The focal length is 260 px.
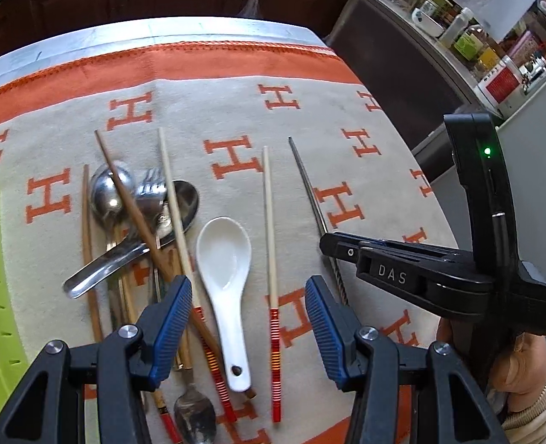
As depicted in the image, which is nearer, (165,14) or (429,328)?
(429,328)

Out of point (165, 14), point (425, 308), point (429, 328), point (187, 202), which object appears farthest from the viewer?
point (165, 14)

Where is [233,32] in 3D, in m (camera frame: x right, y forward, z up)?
(-0.055, 0.340, 0.307)

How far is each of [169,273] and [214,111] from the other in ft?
0.568

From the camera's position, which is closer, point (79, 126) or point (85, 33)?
point (79, 126)

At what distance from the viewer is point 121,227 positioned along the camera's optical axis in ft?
0.564

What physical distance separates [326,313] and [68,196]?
0.207 metres

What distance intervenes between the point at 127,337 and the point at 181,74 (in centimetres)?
28.5

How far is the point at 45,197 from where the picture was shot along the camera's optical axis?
0.156 m

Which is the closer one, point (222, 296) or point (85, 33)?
point (222, 296)

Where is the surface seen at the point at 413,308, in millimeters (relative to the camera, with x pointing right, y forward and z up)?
(148, 234, -89)

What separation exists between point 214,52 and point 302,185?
0.733ft

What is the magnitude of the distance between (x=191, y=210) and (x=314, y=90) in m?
0.246

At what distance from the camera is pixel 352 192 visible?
0.267 meters

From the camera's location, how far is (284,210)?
0.229 meters

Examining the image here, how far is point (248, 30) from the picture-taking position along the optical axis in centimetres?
35.7

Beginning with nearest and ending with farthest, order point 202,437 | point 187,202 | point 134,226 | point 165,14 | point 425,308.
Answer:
point 425,308 < point 202,437 < point 134,226 < point 187,202 < point 165,14

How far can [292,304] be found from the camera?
197 millimetres

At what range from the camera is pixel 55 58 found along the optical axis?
21.2cm

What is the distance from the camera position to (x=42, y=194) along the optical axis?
15.6 centimetres

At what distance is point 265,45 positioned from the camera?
34.3 cm

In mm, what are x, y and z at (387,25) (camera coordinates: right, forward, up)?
(375, 580, 592)

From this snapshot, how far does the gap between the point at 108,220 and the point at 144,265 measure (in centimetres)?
4.4
